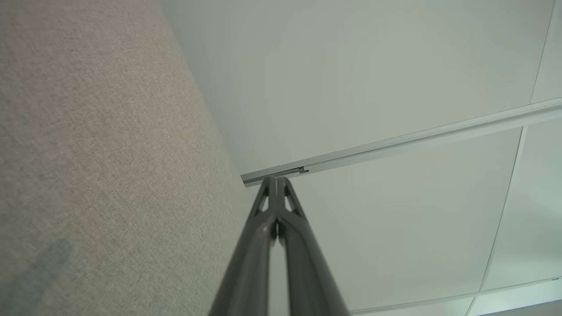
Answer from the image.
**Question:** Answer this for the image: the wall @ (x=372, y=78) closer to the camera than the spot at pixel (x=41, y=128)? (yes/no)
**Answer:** No

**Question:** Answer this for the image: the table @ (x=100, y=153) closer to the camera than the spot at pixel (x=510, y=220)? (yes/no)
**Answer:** Yes

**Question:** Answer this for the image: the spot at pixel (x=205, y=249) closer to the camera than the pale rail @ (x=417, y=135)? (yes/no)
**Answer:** Yes

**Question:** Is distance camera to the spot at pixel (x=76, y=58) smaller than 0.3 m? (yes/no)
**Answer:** Yes

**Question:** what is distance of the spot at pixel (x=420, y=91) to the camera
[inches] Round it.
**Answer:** Roughly 25 in

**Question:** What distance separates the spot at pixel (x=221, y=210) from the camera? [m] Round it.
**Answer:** Roughly 0.32 m

